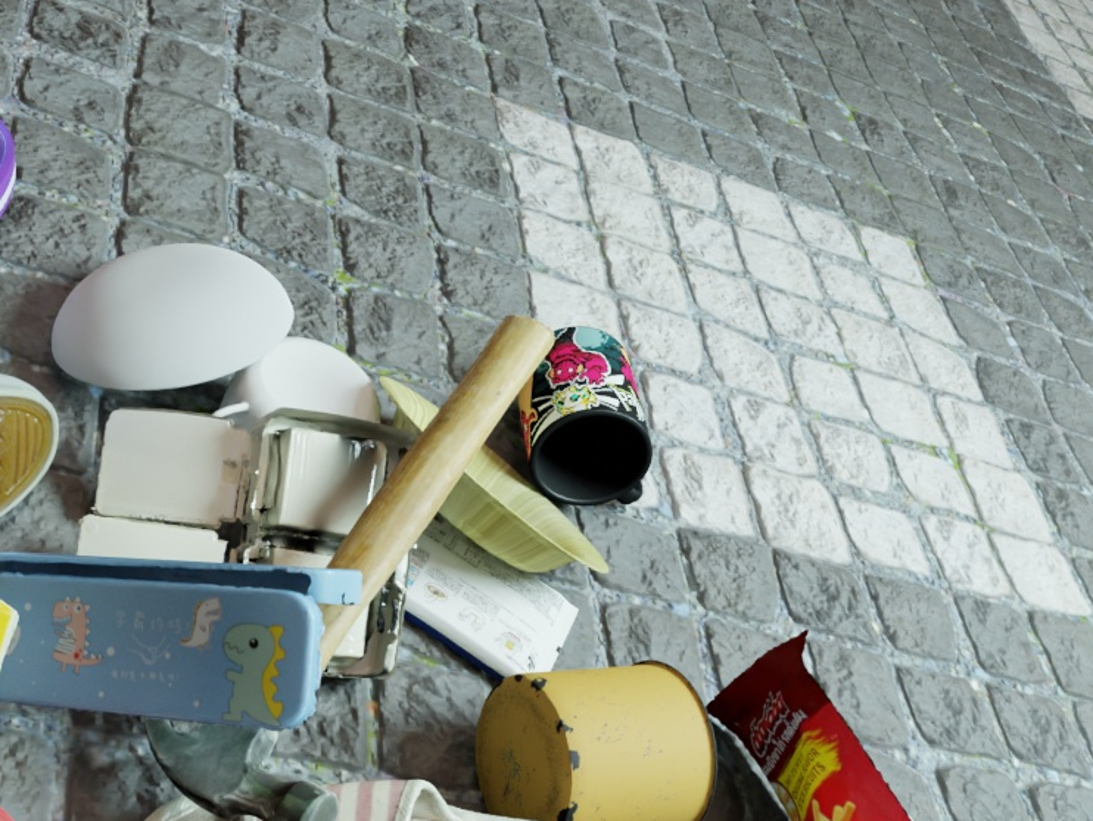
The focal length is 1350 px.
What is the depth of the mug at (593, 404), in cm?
94.0
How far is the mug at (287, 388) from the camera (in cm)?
82.6
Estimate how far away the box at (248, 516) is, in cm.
74.8
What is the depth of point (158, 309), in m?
0.800
